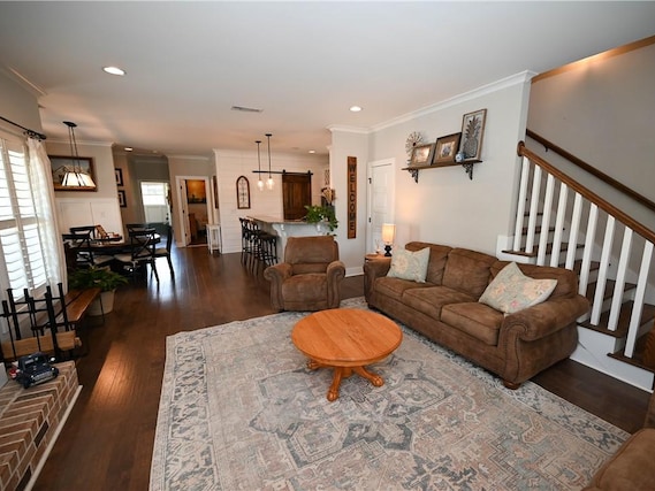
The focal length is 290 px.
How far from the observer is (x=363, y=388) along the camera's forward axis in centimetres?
229

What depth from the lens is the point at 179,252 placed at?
316 inches

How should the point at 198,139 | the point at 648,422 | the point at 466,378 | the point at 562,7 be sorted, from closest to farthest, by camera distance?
the point at 648,422
the point at 562,7
the point at 466,378
the point at 198,139

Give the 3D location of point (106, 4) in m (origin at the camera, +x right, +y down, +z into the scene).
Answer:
(-1.30, -1.43, 1.81)

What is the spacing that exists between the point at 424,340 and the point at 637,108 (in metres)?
3.40

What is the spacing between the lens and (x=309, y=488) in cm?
153

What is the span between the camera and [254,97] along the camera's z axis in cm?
347

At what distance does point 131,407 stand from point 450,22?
3.49m

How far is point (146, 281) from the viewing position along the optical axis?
542 centimetres

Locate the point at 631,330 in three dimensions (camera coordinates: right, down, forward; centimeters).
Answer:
(244, 68, 224)

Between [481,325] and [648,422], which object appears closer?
[648,422]

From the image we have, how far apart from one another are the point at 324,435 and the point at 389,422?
17.3 inches

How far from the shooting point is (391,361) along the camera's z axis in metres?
2.61

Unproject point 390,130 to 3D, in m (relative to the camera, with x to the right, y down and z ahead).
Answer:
(1.03, -1.84, 4.69)

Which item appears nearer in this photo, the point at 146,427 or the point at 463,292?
the point at 146,427

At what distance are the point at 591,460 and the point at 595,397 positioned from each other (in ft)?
2.36

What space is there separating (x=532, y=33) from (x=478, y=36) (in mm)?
390

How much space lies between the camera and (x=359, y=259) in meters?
5.57

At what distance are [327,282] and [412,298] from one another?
43.2 inches

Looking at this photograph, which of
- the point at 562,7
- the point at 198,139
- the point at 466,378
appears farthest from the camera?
the point at 198,139

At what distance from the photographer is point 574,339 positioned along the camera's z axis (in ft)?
8.19

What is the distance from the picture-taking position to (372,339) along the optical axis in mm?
2253
